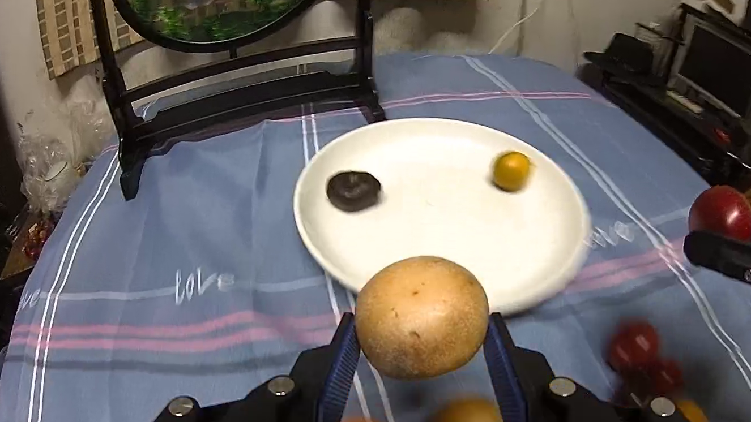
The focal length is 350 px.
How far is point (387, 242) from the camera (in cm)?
28.5
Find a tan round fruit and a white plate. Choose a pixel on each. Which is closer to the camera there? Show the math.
Tan round fruit: pixel (421, 315), depth ≈ 9.8 cm
White plate: pixel (522, 241), depth ≈ 29.5 cm
Comparison: 9.8 < 29.5
Closer to the camera: tan round fruit
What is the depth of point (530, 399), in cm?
7.0
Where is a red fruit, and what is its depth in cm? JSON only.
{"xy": [708, 216], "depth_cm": 12.4}
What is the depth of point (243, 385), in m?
0.191
